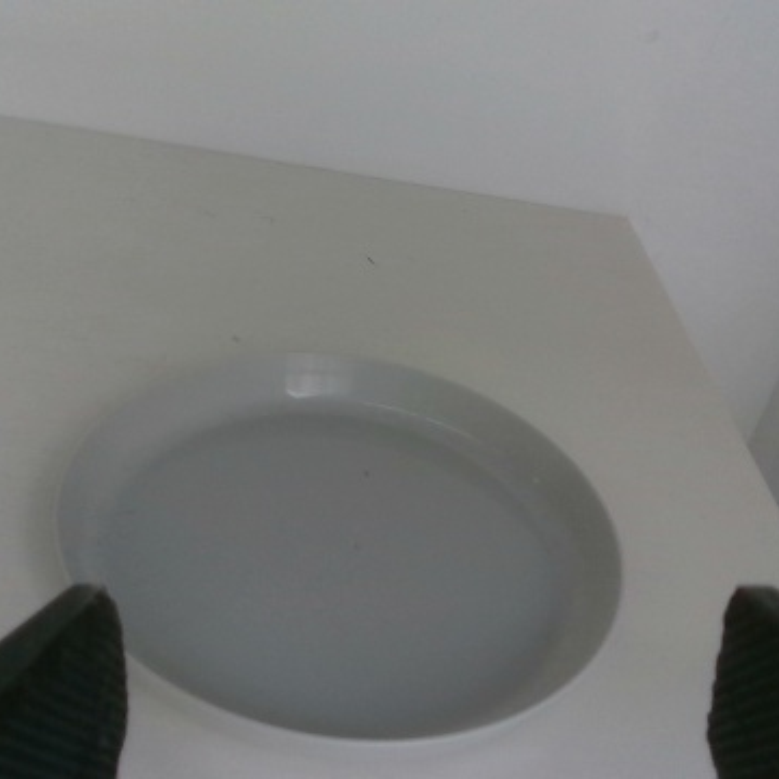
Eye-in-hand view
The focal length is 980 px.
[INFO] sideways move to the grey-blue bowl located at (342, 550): 2 cm to the left.
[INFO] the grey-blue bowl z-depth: 34 cm.
